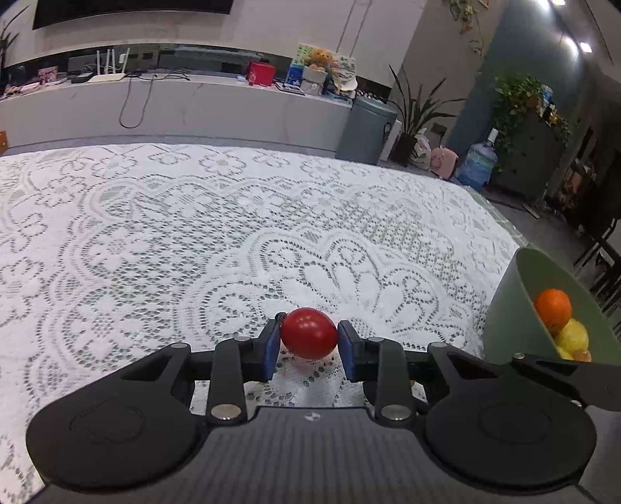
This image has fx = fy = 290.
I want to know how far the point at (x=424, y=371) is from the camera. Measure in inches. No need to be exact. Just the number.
4
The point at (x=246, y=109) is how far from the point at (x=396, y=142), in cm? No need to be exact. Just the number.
106
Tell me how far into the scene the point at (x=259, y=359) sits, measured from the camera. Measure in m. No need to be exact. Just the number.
0.10
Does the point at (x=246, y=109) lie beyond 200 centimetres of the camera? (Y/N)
N
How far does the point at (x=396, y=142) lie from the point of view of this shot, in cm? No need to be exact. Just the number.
186
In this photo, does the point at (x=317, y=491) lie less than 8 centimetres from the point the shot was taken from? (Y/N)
Y
